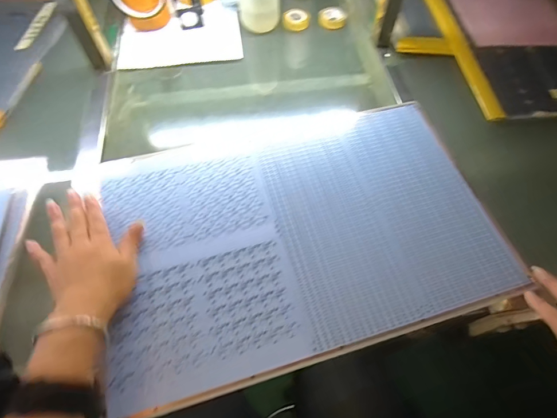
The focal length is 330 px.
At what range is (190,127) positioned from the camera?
0.53 metres

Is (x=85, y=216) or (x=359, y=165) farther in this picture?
(x=359, y=165)

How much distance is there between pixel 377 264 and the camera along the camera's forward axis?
41.7 centimetres

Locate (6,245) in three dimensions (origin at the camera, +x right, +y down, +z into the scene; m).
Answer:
(-0.340, 0.045, 0.433)

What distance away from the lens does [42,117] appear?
24.43 inches

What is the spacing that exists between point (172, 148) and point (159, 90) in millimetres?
136

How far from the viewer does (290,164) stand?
49.2cm

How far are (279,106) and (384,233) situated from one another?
26.9 centimetres

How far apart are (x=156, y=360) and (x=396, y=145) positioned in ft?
1.42

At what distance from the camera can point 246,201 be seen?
18.15 inches

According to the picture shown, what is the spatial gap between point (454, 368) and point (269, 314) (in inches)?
22.85

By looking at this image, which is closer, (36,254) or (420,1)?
(36,254)

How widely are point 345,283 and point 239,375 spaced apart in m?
0.16

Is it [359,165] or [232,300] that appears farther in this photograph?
[359,165]

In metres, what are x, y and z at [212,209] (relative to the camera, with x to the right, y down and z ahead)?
(-0.088, 0.000, 0.456)

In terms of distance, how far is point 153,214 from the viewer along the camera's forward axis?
452mm

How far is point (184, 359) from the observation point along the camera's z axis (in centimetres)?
36.8

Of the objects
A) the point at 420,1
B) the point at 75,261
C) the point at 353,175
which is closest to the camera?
the point at 75,261

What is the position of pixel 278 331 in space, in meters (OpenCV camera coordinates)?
(0.000, 0.139, 0.381)

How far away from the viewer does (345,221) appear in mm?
449

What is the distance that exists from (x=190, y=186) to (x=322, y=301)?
0.786ft

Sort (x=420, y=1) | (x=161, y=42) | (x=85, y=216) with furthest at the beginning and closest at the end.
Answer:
(x=420, y=1) → (x=161, y=42) → (x=85, y=216)

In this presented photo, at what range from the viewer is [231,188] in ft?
1.55
